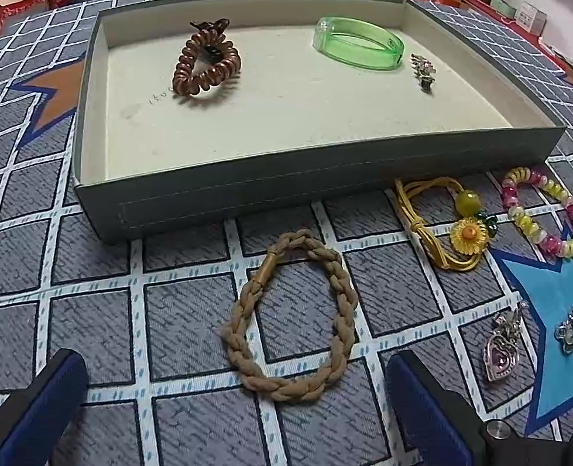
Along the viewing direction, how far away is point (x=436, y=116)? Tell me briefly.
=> It's roughly 8.5 inches from the lens.
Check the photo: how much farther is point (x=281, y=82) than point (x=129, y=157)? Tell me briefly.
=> 1.9 inches more distance.
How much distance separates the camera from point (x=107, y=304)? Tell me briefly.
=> Roughly 4.7 inches.
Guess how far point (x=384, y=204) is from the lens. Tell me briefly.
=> Roughly 6.5 inches.
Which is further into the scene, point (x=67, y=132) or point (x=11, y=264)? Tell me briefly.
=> Point (x=67, y=132) is farther.
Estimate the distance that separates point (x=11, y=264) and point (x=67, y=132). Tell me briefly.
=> Just about 3.6 inches.
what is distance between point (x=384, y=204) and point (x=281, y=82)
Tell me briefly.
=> Approximately 4.1 inches.
